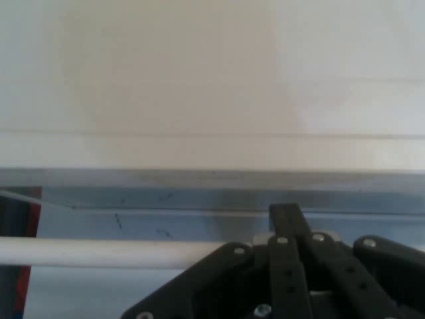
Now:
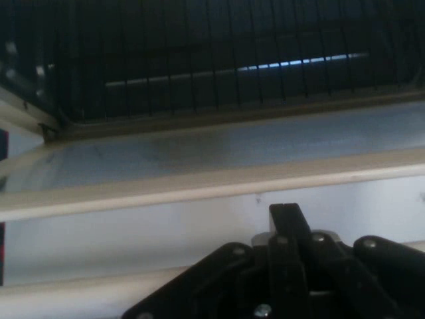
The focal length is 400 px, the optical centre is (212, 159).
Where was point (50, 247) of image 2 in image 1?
[66, 303]
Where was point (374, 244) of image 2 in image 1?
on the gripper
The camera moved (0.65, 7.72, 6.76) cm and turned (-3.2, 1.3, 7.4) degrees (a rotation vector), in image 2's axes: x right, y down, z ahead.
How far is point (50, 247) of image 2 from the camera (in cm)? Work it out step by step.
Match in image 1: (66, 303)
Lens distortion: small
Without the rotation = (66, 303) rotated by (3.2, -1.3, -7.4) degrees = (77, 297)
Shift in y = 297 − 247 = 50 px
Pixels from centre = 297 − 159 = 138 px
Depth = (focal length × move down − pixels from centre × move ahead) / shift = (400 × 7.72 − 138 × 6.76) / 50 = (3088 − 932.88) / 50 = 2155.12 / 50 = 43.1 cm
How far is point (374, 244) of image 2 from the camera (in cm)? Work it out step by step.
Match in image 1: it moves with the camera, so can't triangulate
Estimated depth ≈ 13.2 cm
